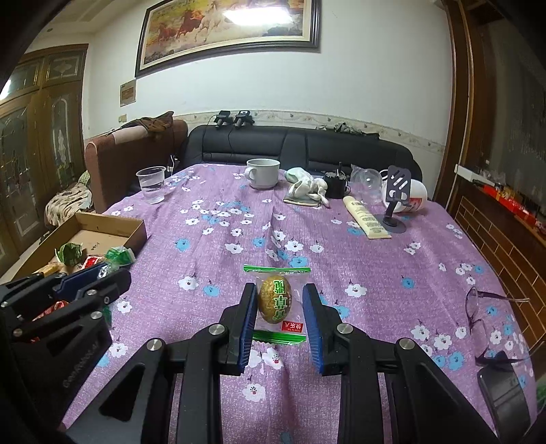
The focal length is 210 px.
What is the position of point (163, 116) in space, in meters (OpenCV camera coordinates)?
(-0.894, -0.920, 1.272)

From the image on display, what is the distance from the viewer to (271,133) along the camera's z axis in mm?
1409

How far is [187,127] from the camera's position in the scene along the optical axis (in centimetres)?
166.7

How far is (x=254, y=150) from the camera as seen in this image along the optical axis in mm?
1427

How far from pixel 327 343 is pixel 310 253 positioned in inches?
9.41

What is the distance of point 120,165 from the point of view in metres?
1.05

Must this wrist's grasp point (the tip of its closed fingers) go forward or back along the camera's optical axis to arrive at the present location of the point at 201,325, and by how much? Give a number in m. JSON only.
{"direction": "forward", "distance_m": 0.065}

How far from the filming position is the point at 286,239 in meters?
0.34

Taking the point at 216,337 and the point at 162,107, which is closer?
the point at 216,337

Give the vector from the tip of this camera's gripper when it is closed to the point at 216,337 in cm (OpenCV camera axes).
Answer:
(-2.5, 0.3, -5.7)

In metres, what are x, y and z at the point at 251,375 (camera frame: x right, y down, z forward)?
(-0.024, 0.124, 0.156)

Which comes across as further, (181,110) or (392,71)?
(181,110)

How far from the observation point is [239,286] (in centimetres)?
24.7

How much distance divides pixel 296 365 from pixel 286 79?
179.9cm

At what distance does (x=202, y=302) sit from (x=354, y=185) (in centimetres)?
46.7

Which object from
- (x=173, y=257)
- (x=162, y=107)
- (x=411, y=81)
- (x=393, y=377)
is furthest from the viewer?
(x=162, y=107)

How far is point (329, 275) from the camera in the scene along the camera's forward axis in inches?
10.76

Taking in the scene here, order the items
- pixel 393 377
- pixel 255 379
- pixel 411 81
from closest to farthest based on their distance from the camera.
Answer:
pixel 393 377
pixel 255 379
pixel 411 81

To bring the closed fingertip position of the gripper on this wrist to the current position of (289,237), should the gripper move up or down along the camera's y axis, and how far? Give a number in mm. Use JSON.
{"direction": "up", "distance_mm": 32}

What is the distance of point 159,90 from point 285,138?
1.49 metres

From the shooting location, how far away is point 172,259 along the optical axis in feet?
0.91

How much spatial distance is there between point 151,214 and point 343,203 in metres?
0.43

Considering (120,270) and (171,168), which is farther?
(171,168)

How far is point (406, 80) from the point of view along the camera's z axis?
1.11 metres

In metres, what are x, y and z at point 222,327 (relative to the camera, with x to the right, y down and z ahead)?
(-0.023, 0.038, 0.079)

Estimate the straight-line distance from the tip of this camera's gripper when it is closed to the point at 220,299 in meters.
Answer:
0.13

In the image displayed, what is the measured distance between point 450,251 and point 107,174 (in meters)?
1.64
